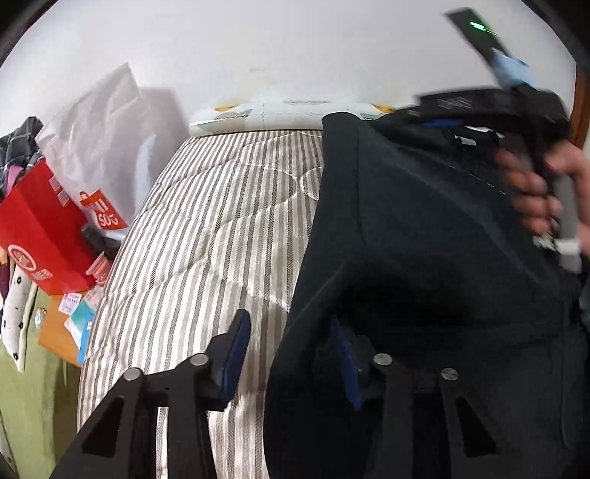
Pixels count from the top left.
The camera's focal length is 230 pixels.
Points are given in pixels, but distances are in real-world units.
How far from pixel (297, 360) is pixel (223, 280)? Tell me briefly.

roughly 0.083 meters

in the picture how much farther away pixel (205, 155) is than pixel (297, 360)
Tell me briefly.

Pixel (205, 155) is farther by 0.175 meters.

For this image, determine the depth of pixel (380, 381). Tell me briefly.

Around 0.064 meters.

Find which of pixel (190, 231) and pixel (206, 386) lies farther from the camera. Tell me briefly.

Looks like pixel (190, 231).

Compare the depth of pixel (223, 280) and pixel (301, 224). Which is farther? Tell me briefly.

That's pixel (301, 224).

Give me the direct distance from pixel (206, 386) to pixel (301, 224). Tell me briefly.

About 0.148 meters.

